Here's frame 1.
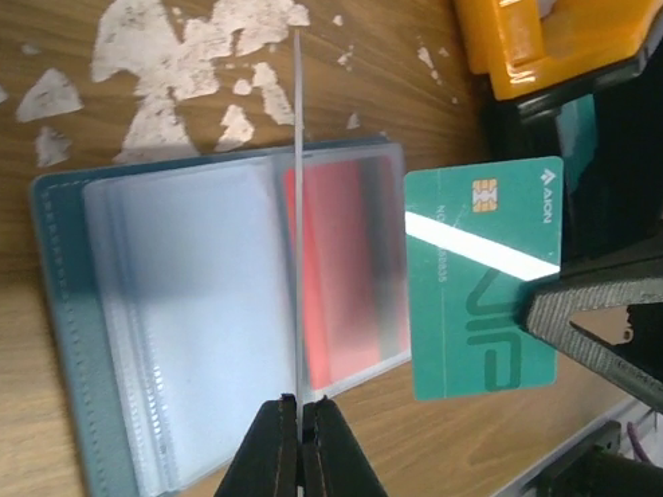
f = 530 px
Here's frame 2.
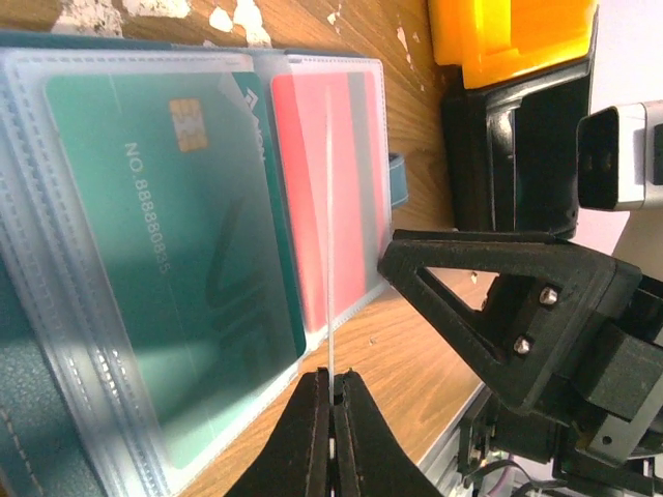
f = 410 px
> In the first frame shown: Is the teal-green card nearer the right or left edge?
right
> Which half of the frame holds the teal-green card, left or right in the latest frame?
left
